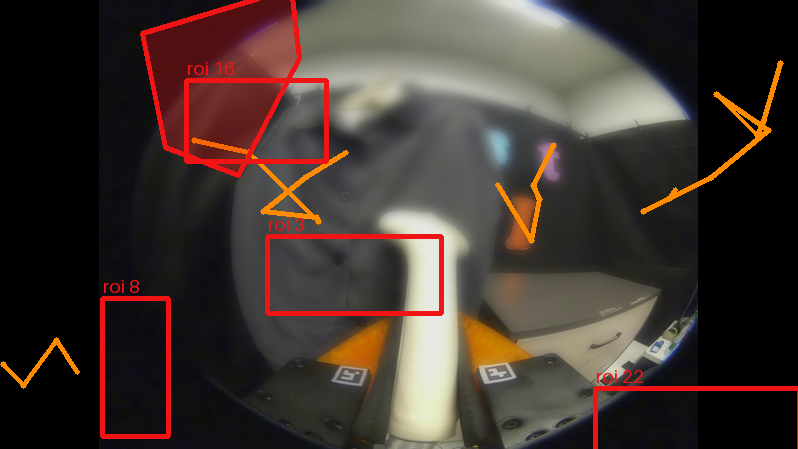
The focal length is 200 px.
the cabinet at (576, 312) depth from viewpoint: 210 mm
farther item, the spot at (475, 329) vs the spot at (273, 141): the spot at (273, 141)
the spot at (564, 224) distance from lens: 935 mm
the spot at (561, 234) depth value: 938 mm
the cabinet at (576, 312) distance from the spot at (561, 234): 996 mm
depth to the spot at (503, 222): 959 mm
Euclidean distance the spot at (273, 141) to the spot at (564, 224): 1396 mm
